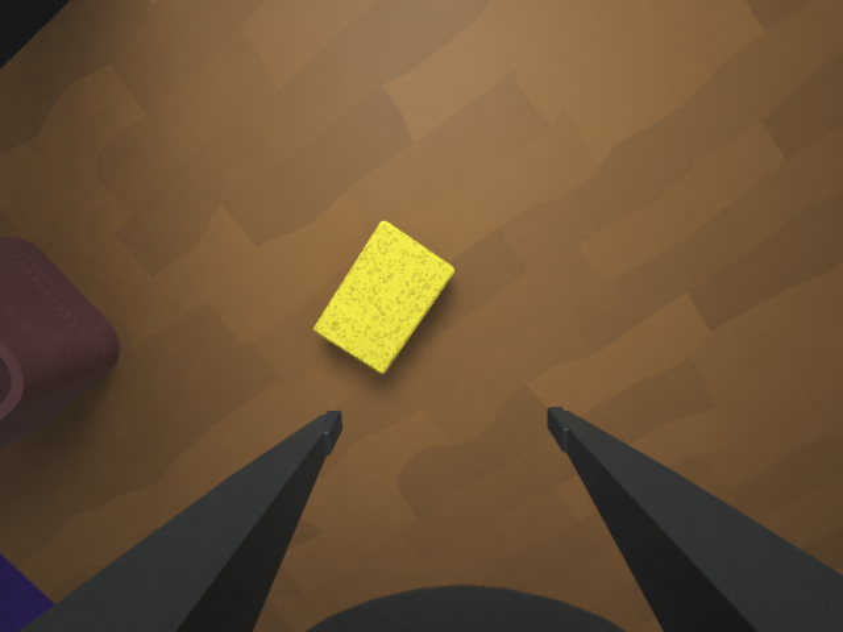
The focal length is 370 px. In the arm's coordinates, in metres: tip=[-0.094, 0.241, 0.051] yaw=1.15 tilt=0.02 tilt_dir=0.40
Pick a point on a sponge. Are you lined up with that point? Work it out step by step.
Sponge: pixel (383, 298)
Where the gripper would land: (436, 333)
Offset right in the image ≈ -0.037 m
Offset up in the image ≈ 0.035 m
Image right, in the arm's axes = (cos(yaw), sin(yaw)) = (cos(1.15), sin(1.15)) = (0.408, 0.913)
Image up, in the arm's axes = (-sin(yaw), cos(yaw)) = (-0.913, 0.408)
Move = offset right * image right + offset up * image up = -0.037 * (0.408, 0.913) + 0.035 * (-0.913, 0.408) = (-0.047, -0.020) m
New position = tip + move = (-0.094, 0.241) + (-0.047, -0.020) = (-0.141, 0.221) m
Length of the move = sqrt((-0.047)^2 + (-0.020)^2) = 0.051 m
Lined up (within 0.02 m)? 0.051 >= 0.02, so no
